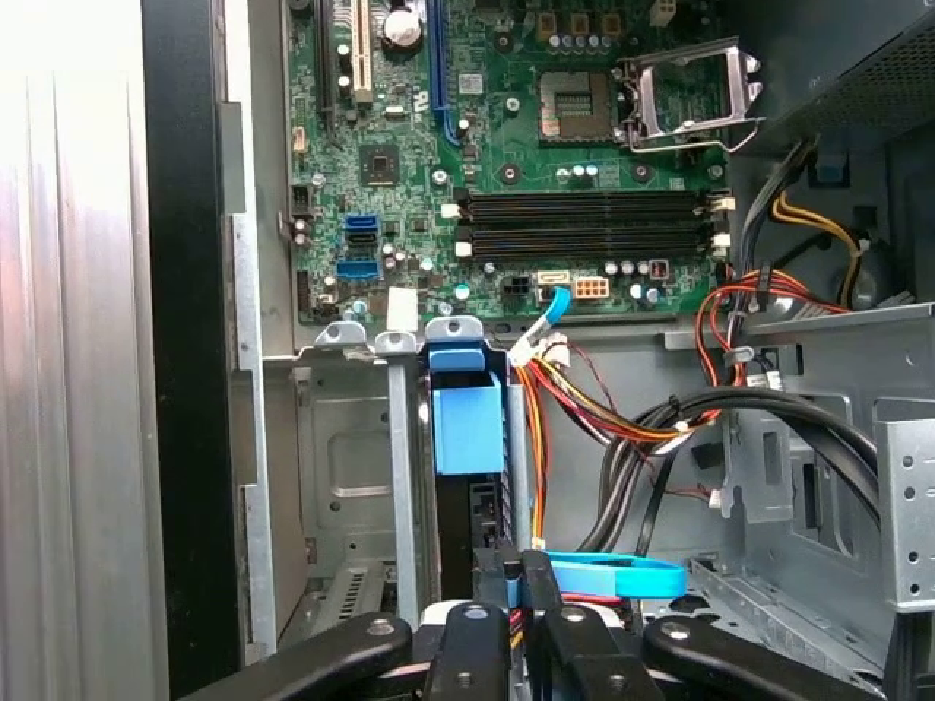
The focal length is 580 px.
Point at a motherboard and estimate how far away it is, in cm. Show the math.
Pixel: (469, 167)
Opposite edges: (291, 162), (723, 162)
Apparent span = 723 − 291 = 432 px
Actual span ≈ 24.6 cm
Depth = focal length × actual span / apparent span = 580 × 24.6 / 432 = 33.0 cm
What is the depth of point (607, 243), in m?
0.323
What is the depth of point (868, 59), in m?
0.240
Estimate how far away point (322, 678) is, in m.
0.096
